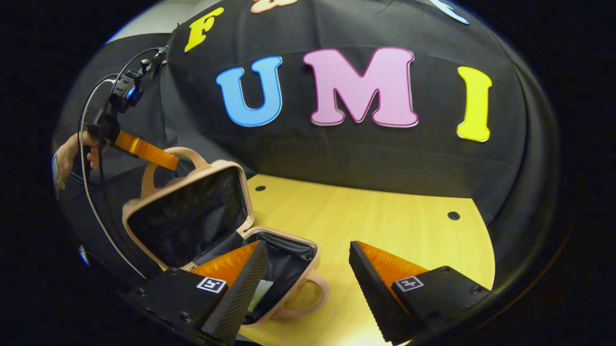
Query: What's the 3D distance the pale wooden table near (388, 224) to the spot at pixel (283, 239)? (Unit: centimetres) Digits only.
Result: 34.9
Query: What depth does the camera see the spot at pixel (326, 63) at? (Unit: centimetres) Digits only.
Result: 46.0
Query: Out of the spot at pixel (283, 239) and the spot at pixel (442, 158), which one is the farther away?
Result: spot at pixel (442, 158)
